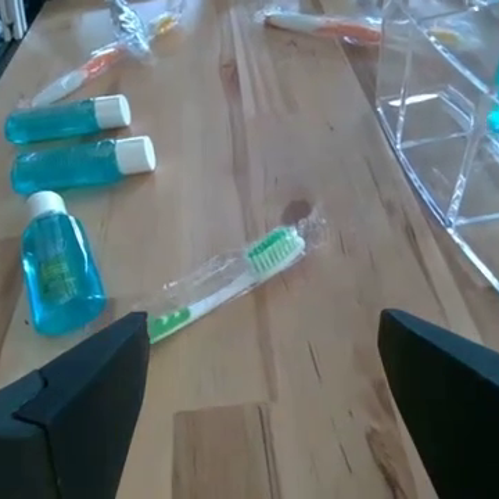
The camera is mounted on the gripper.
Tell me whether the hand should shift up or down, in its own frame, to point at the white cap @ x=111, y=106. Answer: up
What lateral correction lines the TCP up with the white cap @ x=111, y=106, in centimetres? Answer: 9.6 centimetres left
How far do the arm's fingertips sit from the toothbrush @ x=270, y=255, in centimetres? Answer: 10.7 centimetres
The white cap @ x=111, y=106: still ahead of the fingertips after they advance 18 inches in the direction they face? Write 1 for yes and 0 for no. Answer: 0
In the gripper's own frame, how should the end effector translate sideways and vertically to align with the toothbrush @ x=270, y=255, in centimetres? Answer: 0.9 centimetres right / 2.3 centimetres down
